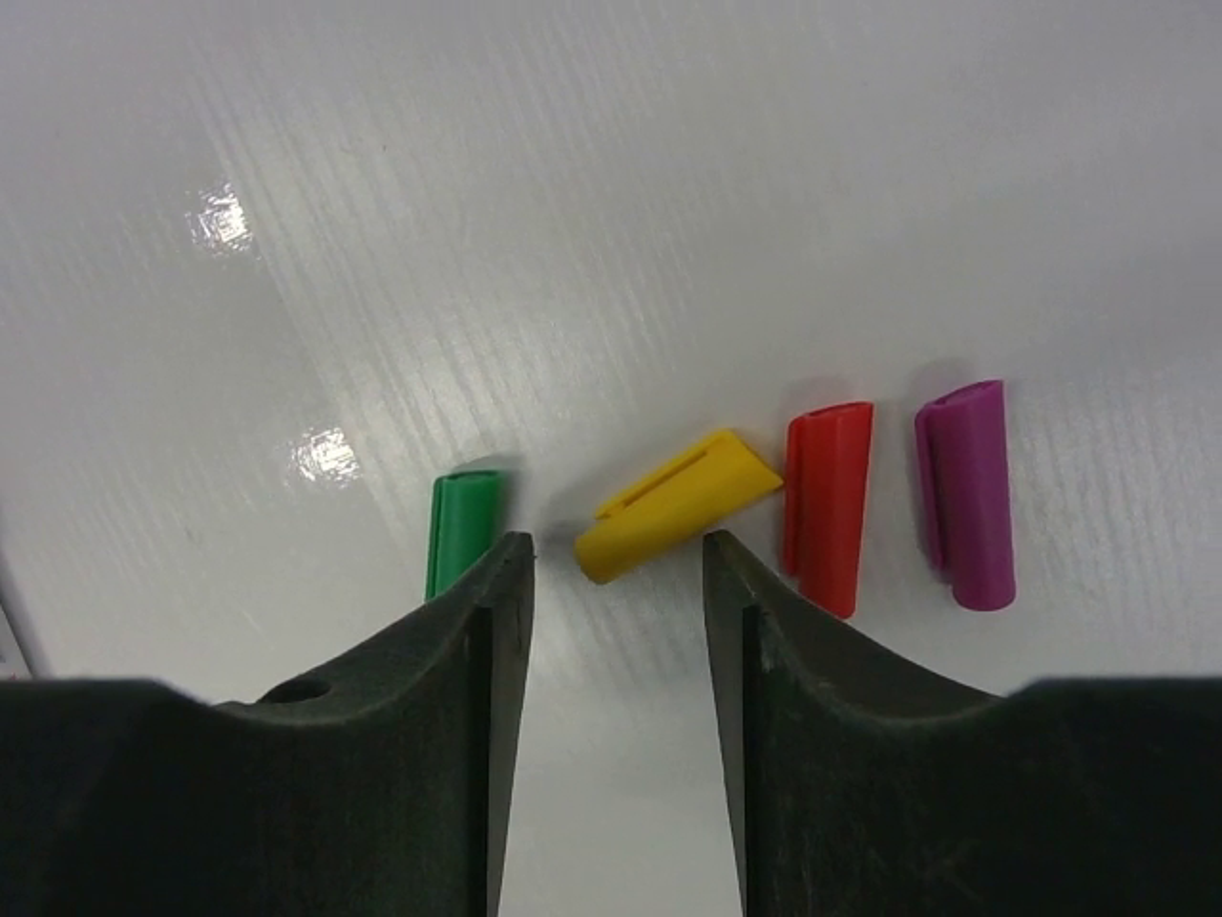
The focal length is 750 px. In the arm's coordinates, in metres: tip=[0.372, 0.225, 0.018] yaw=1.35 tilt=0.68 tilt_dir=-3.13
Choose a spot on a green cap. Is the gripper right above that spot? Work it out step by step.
Green cap: at (468, 497)
Spot straight below the gripper: (618, 547)
Offset right in the image ≈ -0.029 m
Offset up in the image ≈ 0.011 m
Image right, in the arm's axes = (cos(yaw), sin(yaw)) = (cos(1.35), sin(1.35)) = (0.219, 0.976)
Image up, in the arm's axes = (-sin(yaw), cos(yaw)) = (-0.976, 0.219)
Move = offset right × image right + offset up × image up = -0.029 × (0.219, 0.976) + 0.011 × (-0.976, 0.219) = (-0.017, -0.026) m
New position = tip + move = (0.372, 0.225) + (-0.017, -0.026) = (0.355, 0.199) m
Length of the move = √((-0.017)² + (-0.026)²) = 0.031 m
Lined up (within 0.02 m)? 0.031 ≥ 0.02, so no
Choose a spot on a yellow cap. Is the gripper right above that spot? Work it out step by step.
Yellow cap: at (718, 476)
Spot straight below the gripper: (618, 547)
Offset right in the image ≈ 0.019 m
Offset up in the image ≈ 0.016 m
Image right, in the arm's axes = (cos(yaw), sin(yaw)) = (cos(1.35), sin(1.35)) = (0.219, 0.976)
Image up, in the arm's axes = (-sin(yaw), cos(yaw)) = (-0.976, 0.219)
Move = offset right × image right + offset up × image up = 0.019 × (0.219, 0.976) + 0.016 × (-0.976, 0.219) = (-0.011, 0.022) m
New position = tip + move = (0.372, 0.225) + (-0.011, 0.022) = (0.361, 0.247) m
Length of the move = √((-0.011)² + 0.022²) = 0.025 m
Lined up (within 0.02 m)? 0.025 ≥ 0.02, so no
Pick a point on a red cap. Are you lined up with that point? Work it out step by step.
Red cap: at (829, 440)
Spot straight below the gripper: (618, 547)
Offset right in the image ≈ 0.039 m
Offset up in the image ≈ 0.024 m
Image right, in the arm's axes = (cos(yaw), sin(yaw)) = (cos(1.35), sin(1.35)) = (0.219, 0.976)
Image up, in the arm's axes = (-sin(yaw), cos(yaw)) = (-0.976, 0.219)
Move = offset right × image right + offset up × image up = 0.039 × (0.219, 0.976) + 0.024 × (-0.976, 0.219) = (-0.015, 0.043) m
New position = tip + move = (0.372, 0.225) + (-0.015, 0.043) = (0.357, 0.268) m
Length of the move = √((-0.015)² + 0.043²) = 0.046 m
Lined up (within 0.02 m)? 0.046 ≥ 0.02, so no
